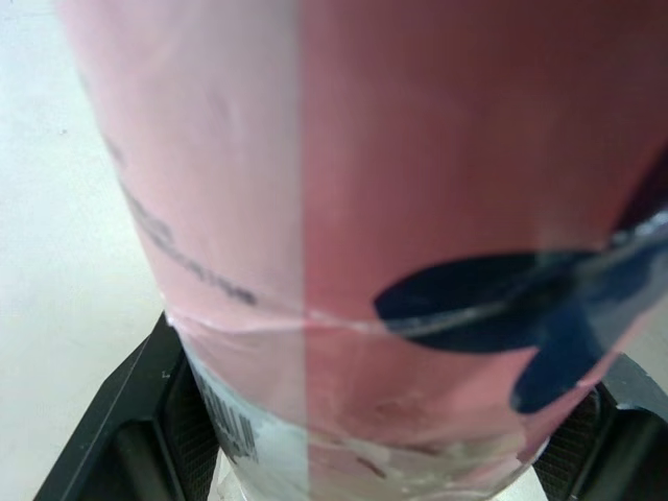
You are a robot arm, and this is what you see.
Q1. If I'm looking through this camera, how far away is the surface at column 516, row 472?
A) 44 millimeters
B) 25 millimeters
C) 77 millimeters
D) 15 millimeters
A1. C)

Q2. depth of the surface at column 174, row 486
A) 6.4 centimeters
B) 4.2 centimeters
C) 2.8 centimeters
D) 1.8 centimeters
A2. A)

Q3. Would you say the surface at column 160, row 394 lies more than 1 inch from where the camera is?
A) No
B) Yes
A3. B)

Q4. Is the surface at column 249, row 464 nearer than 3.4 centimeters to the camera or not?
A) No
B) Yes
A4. A)

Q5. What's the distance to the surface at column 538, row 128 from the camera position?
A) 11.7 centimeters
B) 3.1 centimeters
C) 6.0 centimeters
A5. C)

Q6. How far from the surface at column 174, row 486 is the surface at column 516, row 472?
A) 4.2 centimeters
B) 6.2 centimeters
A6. B)

